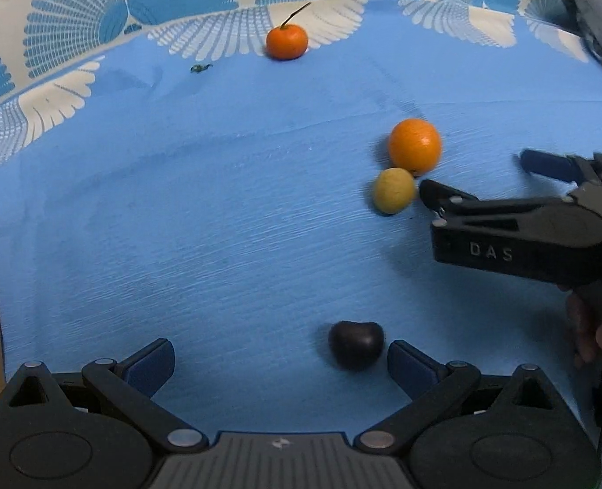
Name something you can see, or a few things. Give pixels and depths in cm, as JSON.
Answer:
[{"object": "dark plum", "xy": [356, 344], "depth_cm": 13.8}, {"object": "yellow-green fruit", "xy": [394, 190], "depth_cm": 18.2}, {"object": "small dark scrap", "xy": [200, 69], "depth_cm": 26.1}, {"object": "stemmed tangerine", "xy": [286, 42], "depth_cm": 25.6}, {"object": "orange", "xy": [415, 146], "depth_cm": 19.2}]

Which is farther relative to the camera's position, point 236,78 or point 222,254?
point 236,78

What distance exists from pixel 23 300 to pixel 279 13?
377 mm

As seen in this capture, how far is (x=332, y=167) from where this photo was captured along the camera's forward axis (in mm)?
207

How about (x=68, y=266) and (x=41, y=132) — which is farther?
(x=41, y=132)

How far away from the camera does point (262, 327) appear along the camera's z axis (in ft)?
0.518

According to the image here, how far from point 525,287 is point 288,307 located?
14.7 centimetres

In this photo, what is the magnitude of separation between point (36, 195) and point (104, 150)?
0.070 m

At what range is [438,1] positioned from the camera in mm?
363

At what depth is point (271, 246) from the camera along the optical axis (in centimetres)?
17.9

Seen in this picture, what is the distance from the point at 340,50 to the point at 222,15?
0.145m

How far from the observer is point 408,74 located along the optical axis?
0.875 ft

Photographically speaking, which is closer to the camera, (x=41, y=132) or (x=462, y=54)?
(x=41, y=132)

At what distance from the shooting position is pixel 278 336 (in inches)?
6.13

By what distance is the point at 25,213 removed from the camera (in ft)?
0.630

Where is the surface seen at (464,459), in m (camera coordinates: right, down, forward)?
(0.031, 0.039, 0.045)

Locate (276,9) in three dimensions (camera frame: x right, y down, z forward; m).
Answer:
(-0.024, -0.279, 0.313)

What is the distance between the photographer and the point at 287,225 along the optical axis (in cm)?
18.6
